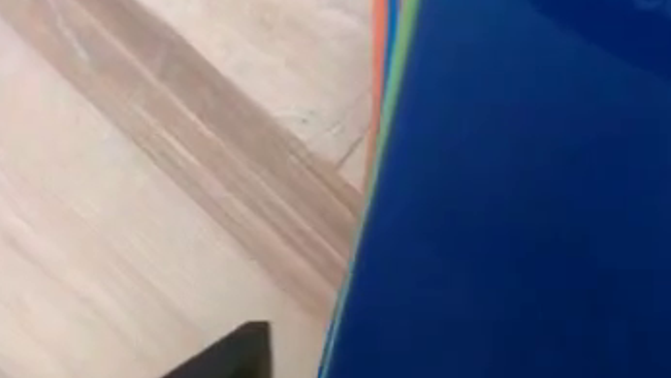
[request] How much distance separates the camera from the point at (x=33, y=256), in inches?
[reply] 5.9 in
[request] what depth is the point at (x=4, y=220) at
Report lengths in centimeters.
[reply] 15.0 cm
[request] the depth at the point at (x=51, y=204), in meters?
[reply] 0.146 m
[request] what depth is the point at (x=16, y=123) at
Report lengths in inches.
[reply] 5.8 in
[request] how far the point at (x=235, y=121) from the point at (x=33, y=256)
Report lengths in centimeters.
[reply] 6.2 cm
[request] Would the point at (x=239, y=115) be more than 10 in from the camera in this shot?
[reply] No
